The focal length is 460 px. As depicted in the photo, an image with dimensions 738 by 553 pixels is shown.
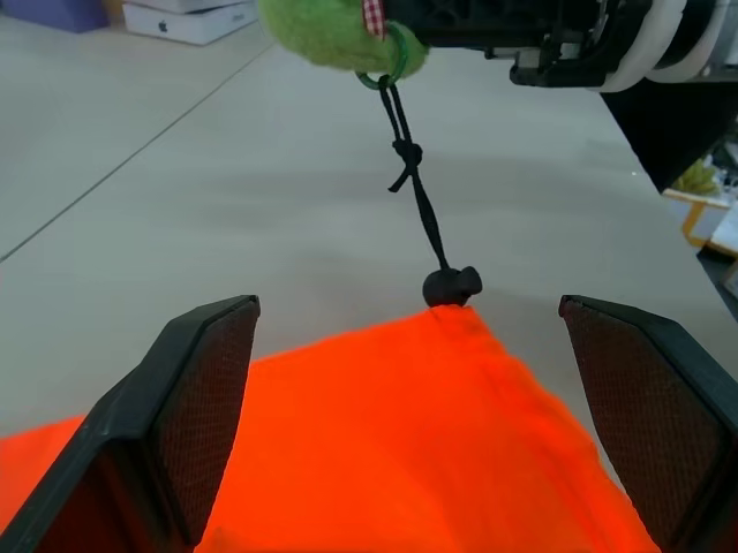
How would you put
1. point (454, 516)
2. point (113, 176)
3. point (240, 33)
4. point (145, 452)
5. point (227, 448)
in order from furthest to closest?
point (240, 33) → point (113, 176) → point (454, 516) → point (227, 448) → point (145, 452)

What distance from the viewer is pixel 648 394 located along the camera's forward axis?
0.07m

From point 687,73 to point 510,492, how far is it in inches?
7.87

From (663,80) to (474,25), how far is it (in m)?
0.11

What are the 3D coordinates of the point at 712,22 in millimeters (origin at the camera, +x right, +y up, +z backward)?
(146, 109, -189)

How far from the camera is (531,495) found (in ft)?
0.54

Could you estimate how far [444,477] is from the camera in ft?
0.54

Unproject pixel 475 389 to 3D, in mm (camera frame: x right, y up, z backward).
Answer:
(46, -48, -195)

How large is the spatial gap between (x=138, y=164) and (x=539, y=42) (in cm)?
26.6

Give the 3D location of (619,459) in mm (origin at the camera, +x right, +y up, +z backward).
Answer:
(44, -32, -79)

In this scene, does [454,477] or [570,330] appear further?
[454,477]

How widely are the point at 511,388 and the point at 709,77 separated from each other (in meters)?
0.17

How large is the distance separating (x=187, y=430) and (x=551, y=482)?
15.0 centimetres

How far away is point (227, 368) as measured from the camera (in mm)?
81

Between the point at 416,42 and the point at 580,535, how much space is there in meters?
0.18

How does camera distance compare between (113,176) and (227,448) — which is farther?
(113,176)

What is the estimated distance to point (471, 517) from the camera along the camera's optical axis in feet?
0.51

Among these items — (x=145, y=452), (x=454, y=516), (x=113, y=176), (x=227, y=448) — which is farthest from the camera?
(x=113, y=176)

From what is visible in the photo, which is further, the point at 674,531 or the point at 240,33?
the point at 240,33

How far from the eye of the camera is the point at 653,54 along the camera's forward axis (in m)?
0.18

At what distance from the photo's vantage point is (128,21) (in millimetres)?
515

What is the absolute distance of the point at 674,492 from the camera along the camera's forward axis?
6.5cm

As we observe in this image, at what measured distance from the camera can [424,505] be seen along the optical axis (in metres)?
0.16
